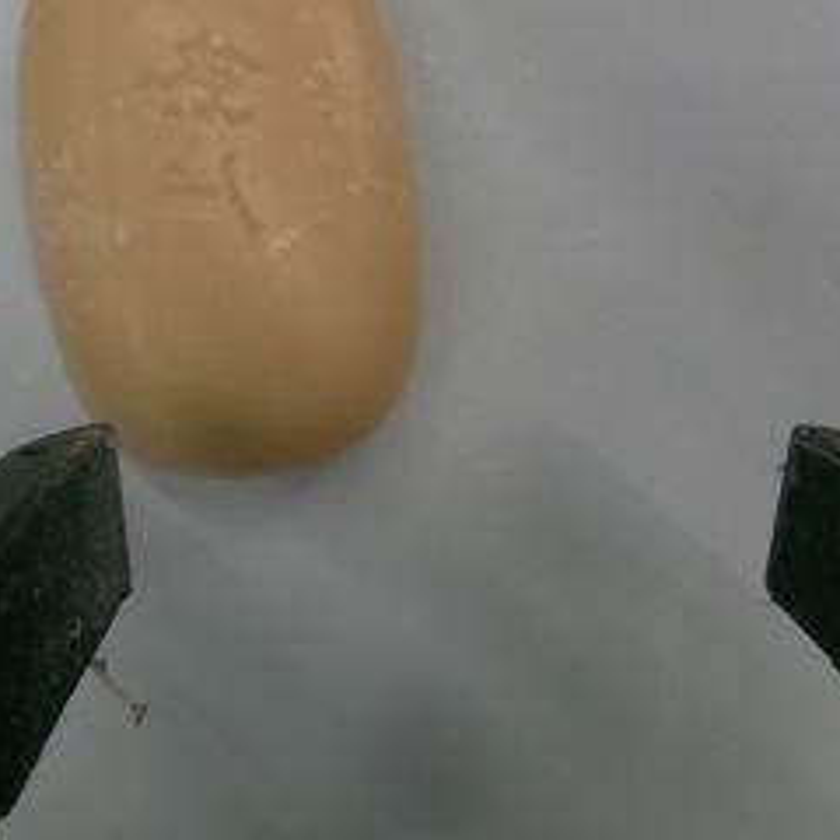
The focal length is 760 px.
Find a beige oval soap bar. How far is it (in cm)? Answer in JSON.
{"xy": [215, 138], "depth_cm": 10.0}
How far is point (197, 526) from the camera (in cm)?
12.9
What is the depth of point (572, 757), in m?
0.130
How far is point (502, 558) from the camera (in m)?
0.130
